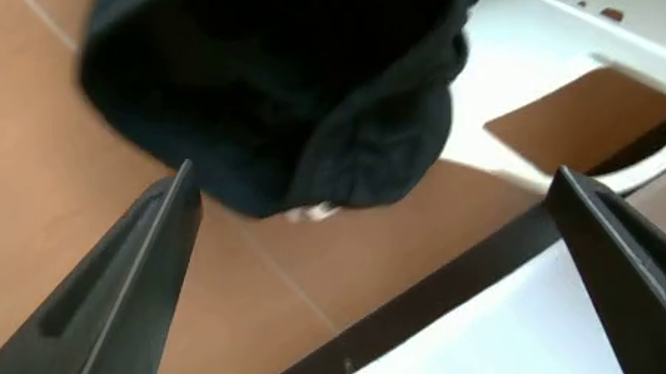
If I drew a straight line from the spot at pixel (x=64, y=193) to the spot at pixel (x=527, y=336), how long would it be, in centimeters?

~64.6 cm

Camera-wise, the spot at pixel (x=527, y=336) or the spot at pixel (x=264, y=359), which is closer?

It looks like the spot at pixel (x=527, y=336) is nearer.

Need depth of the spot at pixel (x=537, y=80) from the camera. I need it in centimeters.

I'd say 36.1 cm.

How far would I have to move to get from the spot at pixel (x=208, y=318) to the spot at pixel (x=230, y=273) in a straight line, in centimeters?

Roughly 8.6 cm in a straight line.

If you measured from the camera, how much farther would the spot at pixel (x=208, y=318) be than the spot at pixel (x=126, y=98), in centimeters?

by 43.4 cm

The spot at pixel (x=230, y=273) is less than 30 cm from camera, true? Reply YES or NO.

NO.

